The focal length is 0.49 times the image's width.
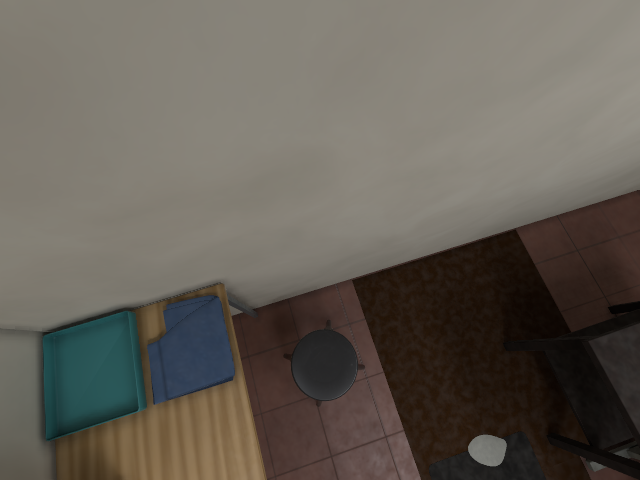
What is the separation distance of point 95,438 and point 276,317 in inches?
39.34

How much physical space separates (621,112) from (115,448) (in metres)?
1.803

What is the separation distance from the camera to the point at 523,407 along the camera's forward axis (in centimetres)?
175.2

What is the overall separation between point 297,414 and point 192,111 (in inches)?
67.28

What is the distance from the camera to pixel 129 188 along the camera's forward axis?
56.4cm

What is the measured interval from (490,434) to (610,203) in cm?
166.4

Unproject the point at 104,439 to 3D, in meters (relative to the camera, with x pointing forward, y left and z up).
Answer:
(1.051, 0.692, -0.640)

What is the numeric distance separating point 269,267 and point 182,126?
82.4cm

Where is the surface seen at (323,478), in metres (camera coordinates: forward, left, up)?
(1.655, -0.018, -1.205)

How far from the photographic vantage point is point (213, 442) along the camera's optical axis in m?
1.046

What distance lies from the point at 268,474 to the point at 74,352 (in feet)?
3.693

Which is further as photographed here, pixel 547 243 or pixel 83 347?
pixel 547 243

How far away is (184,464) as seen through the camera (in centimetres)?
102.7

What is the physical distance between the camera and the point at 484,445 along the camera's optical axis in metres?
1.692

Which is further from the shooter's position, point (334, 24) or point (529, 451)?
point (529, 451)

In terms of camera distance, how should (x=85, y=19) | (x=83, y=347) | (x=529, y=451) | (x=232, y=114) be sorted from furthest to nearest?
(x=529, y=451)
(x=83, y=347)
(x=232, y=114)
(x=85, y=19)

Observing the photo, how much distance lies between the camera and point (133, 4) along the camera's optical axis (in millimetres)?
313

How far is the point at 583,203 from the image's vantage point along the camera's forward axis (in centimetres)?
201.9

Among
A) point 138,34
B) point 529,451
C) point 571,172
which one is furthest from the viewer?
point 529,451

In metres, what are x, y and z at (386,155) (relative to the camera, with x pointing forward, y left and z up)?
(0.728, -0.148, 0.188)

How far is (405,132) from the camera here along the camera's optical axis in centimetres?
66.5

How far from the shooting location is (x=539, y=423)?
172.7cm

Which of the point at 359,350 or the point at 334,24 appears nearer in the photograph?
the point at 334,24
